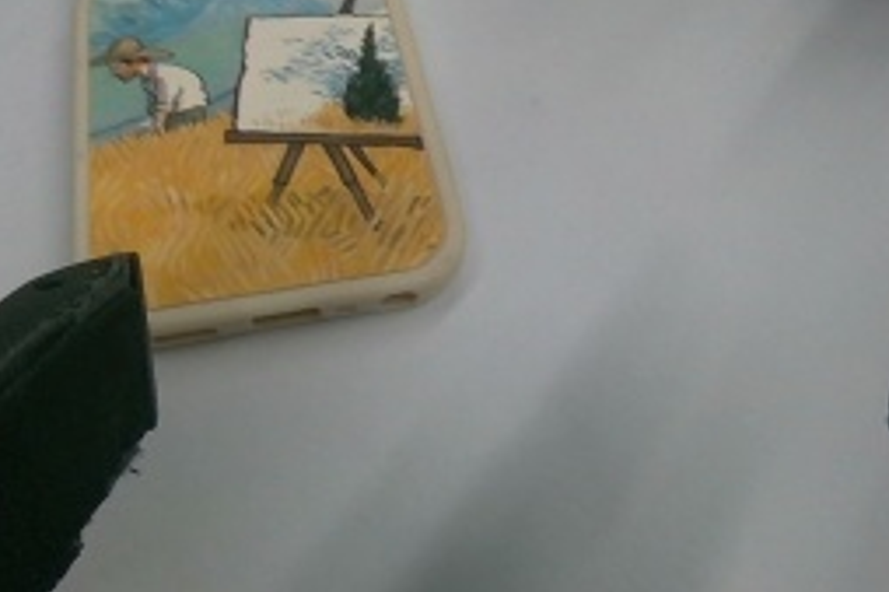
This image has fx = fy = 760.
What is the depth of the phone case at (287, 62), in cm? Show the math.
True size ≈ 7.9 cm
Opposite edges: (78, 96), (414, 43)
Apparent size = √((414 − 78)² + (96 − 43)²) = 340 px
Depth = focal length × true size / apparent size = 760 × 7.9 / 340 = 17.7 cm
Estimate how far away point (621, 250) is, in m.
0.181
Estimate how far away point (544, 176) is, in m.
0.189
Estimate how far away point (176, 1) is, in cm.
18.9
